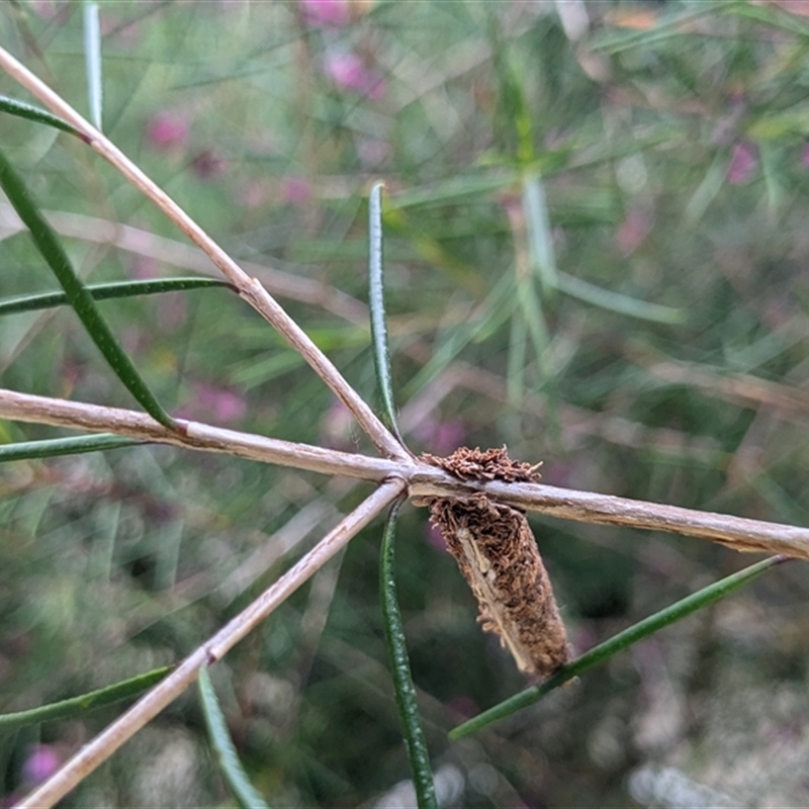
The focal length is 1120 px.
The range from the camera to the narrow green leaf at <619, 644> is 6.9 cm.
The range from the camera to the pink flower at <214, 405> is 17.8 cm.
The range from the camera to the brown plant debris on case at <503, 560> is 6.9 cm.
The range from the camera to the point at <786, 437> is 16.2 cm.
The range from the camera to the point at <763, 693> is 16.9 cm.
